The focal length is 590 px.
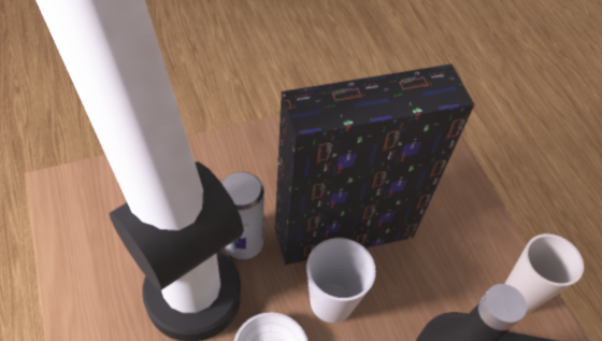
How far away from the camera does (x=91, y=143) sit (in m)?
1.905

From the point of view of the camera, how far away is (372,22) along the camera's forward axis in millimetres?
2317

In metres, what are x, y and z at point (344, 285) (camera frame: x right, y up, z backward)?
(0.056, -0.147, -0.750)

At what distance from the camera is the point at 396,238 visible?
792 millimetres

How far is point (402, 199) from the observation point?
27.81 inches

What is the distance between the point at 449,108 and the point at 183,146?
26.0 centimetres

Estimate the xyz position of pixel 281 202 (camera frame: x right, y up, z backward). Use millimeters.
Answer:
(-24, -39, -707)

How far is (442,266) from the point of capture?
0.785 metres

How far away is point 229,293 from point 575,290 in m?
1.344

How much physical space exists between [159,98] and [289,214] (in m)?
0.254

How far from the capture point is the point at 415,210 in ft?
2.424

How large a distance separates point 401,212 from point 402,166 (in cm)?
10.7

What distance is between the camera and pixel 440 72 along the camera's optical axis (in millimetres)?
606

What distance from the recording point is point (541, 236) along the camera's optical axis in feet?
2.282

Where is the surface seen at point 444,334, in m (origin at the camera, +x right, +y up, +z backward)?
(0.123, -0.140, -0.503)

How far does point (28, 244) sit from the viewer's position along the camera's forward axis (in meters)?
1.684

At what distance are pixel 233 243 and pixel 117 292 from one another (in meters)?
0.160
